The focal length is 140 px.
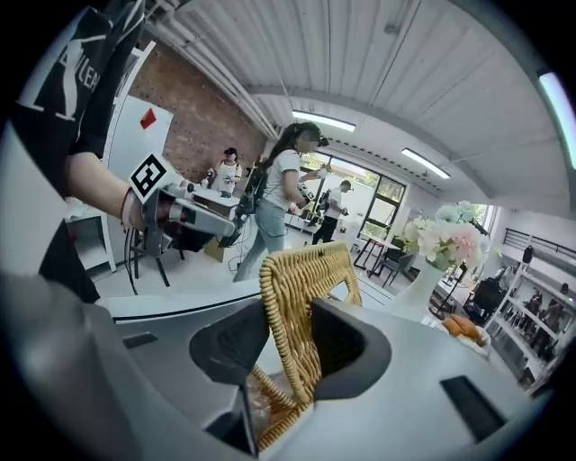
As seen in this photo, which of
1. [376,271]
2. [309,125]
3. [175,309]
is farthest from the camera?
[376,271]

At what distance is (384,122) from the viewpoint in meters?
1.60

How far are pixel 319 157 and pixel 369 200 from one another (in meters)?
2.09

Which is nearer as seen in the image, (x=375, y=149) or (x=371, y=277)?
(x=371, y=277)

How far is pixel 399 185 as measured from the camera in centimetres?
357.0

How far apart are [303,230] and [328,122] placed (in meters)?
3.06

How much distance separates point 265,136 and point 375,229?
4676mm

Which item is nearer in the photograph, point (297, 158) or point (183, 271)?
point (297, 158)

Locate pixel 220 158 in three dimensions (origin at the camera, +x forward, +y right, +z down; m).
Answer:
(2.492, -1.488, -1.554)

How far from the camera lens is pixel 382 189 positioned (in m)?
3.75

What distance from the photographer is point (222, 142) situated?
2.36 m

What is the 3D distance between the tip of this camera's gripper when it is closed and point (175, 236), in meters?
0.21

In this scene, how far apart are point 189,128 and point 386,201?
529.6 centimetres

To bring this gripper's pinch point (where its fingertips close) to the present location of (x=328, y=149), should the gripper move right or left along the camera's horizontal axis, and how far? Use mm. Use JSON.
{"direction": "right", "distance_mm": 1194}

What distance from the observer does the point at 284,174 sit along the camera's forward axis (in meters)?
0.89

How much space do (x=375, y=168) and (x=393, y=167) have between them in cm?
53.9

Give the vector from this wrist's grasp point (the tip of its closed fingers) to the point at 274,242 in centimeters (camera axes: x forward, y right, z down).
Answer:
(96.9, -11.6, 3.0)

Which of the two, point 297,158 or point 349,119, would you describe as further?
point 349,119

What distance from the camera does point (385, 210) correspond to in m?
3.92

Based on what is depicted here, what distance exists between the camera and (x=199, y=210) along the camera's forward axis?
0.579 feet

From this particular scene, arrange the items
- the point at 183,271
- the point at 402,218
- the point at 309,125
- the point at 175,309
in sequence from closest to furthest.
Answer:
the point at 175,309 < the point at 309,125 < the point at 183,271 < the point at 402,218

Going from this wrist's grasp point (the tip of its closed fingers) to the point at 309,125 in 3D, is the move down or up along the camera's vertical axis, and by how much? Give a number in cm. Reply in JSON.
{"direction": "up", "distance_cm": 86.3}

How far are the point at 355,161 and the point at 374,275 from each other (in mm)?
3249

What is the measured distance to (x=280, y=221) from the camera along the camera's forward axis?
103.6cm

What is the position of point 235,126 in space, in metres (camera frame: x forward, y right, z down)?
(2.442, -1.215, -2.338)

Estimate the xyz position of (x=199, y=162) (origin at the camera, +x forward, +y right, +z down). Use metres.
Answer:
(2.076, -1.678, -1.288)

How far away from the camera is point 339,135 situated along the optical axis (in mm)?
3051
